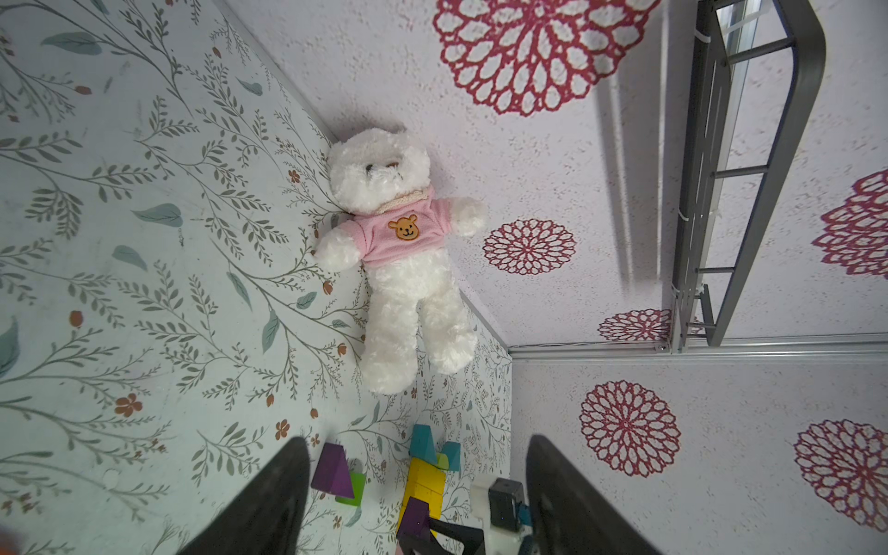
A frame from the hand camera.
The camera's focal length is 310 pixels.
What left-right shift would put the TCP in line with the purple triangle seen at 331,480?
The TCP must translate sideways to align with the purple triangle seen at 331,480, by 2.2 centimeters to the left.
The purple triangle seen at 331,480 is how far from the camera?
The range from the camera to the purple triangle seen at 331,480 is 7.6 centimeters.
